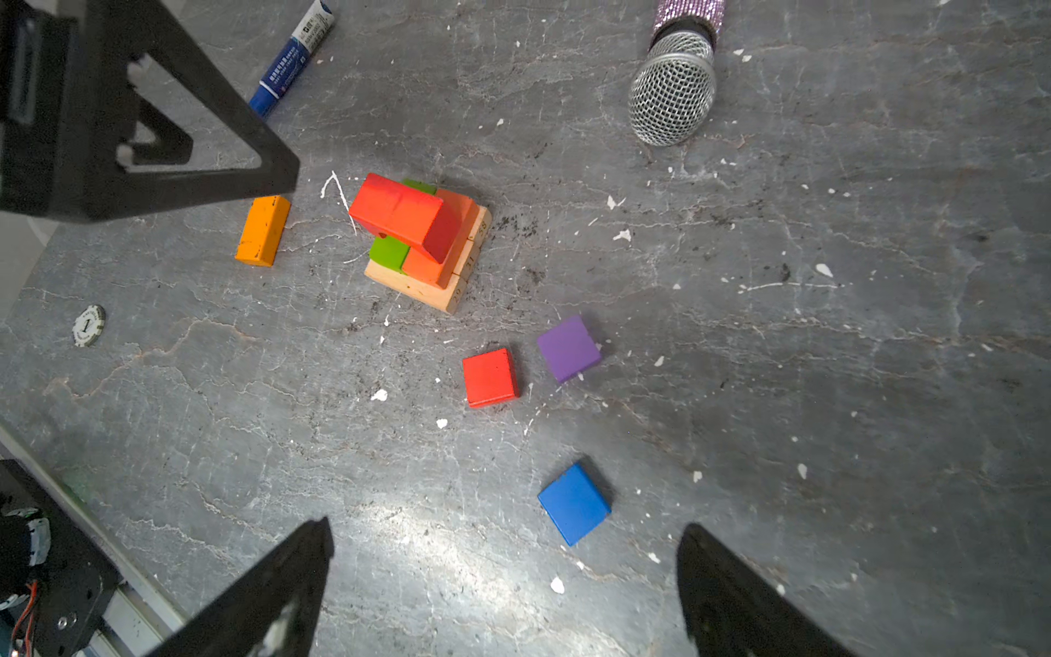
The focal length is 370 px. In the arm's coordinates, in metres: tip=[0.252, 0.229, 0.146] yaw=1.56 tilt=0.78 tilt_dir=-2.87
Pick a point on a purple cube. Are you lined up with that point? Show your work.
Purple cube: pixel (567, 345)
Going straight down, the gripper lands at: (556, 484)
Error right in the image ~ 0.009 m
Error up in the image ~ 0.074 m
Image right, in the arm's axes = (cos(yaw), sin(yaw)) = (cos(1.56), sin(1.56)) = (0.011, 1.000)
Image up, in the arm's axes = (-sin(yaw), cos(yaw)) = (-1.000, 0.011)
Move = error right * image right + error up * image up = 0.009 * (0.011, 1.000) + 0.074 * (-1.000, 0.011) = (-0.074, 0.010) m
Goal = tip + move = (0.252, 0.229) + (-0.074, 0.010) = (0.178, 0.239) m
Length of the move = sqrt((-0.074)**2 + 0.010**2) = 0.075 m
Lined up (within 0.02 m)? 0.075 >= 0.02, so no
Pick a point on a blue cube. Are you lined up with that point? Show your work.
Blue cube: pixel (578, 509)
Going straight down, the gripper lands at: (556, 484)
Error right in the image ~ 0.011 m
Error up in the image ~ -0.012 m
Image right, in the arm's axes = (cos(yaw), sin(yaw)) = (cos(1.56), sin(1.56)) = (0.011, 1.000)
Image up, in the arm's axes = (-sin(yaw), cos(yaw)) = (-1.000, 0.011)
Move = error right * image right + error up * image up = 0.011 * (0.011, 1.000) + (-0.012) * (-1.000, 0.011) = (0.012, 0.011) m
Goal = tip + move = (0.252, 0.229) + (0.012, 0.011) = (0.264, 0.240) m
Length of the move = sqrt(0.012**2 + 0.011**2) = 0.016 m
Lined up (within 0.02 m)? 0.016 < 0.02, so yes
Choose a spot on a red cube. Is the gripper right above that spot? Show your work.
Red cube: pixel (490, 381)
Going straight down, the gripper lands at: (556, 484)
Error right in the image ~ -0.039 m
Error up in the image ~ 0.056 m
Image right, in the arm's axes = (cos(yaw), sin(yaw)) = (cos(1.56), sin(1.56)) = (0.011, 1.000)
Image up, in the arm's axes = (-sin(yaw), cos(yaw)) = (-1.000, 0.011)
Move = error right * image right + error up * image up = -0.039 * (0.011, 1.000) + 0.056 * (-1.000, 0.011) = (-0.056, -0.038) m
Goal = tip + move = (0.252, 0.229) + (-0.056, -0.038) = (0.196, 0.191) m
Length of the move = sqrt((-0.056)**2 + (-0.038)**2) = 0.068 m
Lined up (within 0.02 m)? 0.068 >= 0.02, so no
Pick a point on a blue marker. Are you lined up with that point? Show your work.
Blue marker: pixel (290, 67)
Going straight down, the gripper lands at: (556, 484)
Error right in the image ~ -0.241 m
Error up in the image ~ 0.349 m
Image right, in the arm's axes = (cos(yaw), sin(yaw)) = (cos(1.56), sin(1.56)) = (0.011, 1.000)
Image up, in the arm's axes = (-sin(yaw), cos(yaw)) = (-1.000, 0.011)
Move = error right * image right + error up * image up = -0.241 * (0.011, 1.000) + 0.349 * (-1.000, 0.011) = (-0.352, -0.237) m
Goal = tip + move = (0.252, 0.229) + (-0.352, -0.237) = (-0.100, -0.008) m
Length of the move = sqrt((-0.352)**2 + (-0.237)**2) = 0.424 m
Lined up (within 0.02 m)? 0.424 >= 0.02, so no
